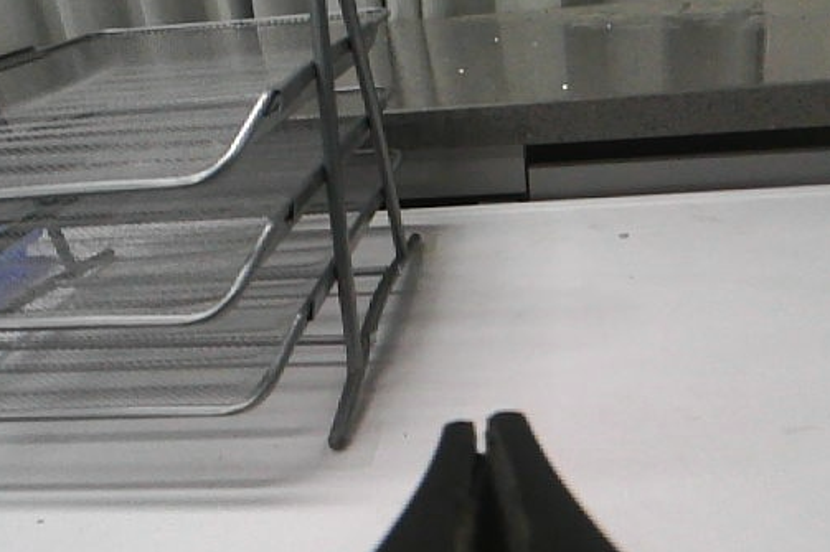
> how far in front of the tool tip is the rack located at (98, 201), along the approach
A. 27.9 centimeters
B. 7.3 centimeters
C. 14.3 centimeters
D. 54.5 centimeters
A.
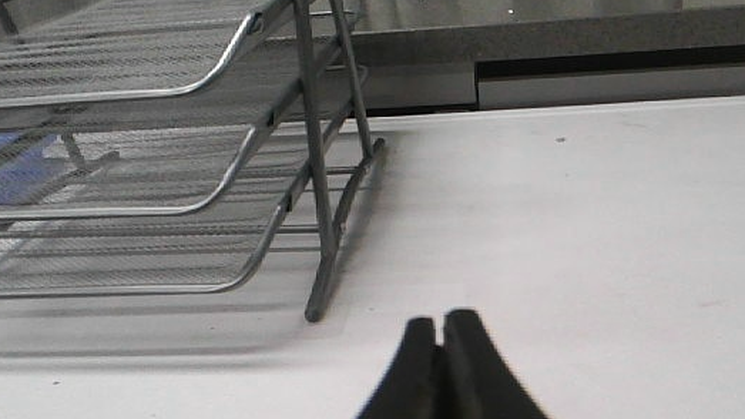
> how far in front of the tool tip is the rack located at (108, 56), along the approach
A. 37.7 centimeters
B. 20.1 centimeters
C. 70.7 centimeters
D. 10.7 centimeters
A.
